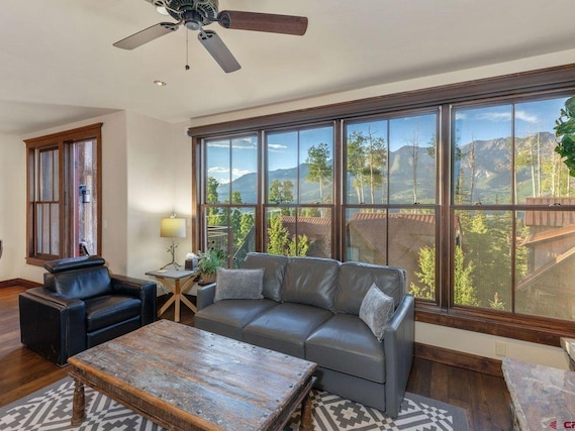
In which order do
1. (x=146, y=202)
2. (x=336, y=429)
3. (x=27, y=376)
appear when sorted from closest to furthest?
(x=336, y=429)
(x=27, y=376)
(x=146, y=202)

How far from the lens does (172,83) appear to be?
312 cm

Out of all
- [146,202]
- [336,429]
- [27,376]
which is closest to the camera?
[336,429]

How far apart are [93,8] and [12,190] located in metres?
5.18

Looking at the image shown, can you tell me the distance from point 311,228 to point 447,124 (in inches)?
70.9

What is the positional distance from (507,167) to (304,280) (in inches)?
85.6

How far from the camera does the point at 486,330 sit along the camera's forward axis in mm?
2775

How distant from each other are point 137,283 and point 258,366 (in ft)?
7.23

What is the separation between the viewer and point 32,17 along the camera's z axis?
195 centimetres

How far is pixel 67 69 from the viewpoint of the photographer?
2.75m

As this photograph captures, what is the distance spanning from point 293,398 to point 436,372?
1.72m

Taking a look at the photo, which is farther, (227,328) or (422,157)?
(422,157)

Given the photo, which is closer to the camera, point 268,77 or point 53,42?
point 53,42

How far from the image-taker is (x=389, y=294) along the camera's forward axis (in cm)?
273

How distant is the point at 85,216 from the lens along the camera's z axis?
482 centimetres

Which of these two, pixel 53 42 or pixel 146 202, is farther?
pixel 146 202

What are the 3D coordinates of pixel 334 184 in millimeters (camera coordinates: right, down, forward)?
(551, -369, 3568)

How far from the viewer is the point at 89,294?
3264 mm

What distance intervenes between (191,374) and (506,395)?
7.98ft

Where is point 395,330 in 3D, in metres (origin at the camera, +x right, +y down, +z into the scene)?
(0.74, 0.79, 2.11)

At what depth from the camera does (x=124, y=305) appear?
10.3ft

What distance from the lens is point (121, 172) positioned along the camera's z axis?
406 centimetres

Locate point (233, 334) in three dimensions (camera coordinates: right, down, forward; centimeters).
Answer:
(-48, 105, 265)
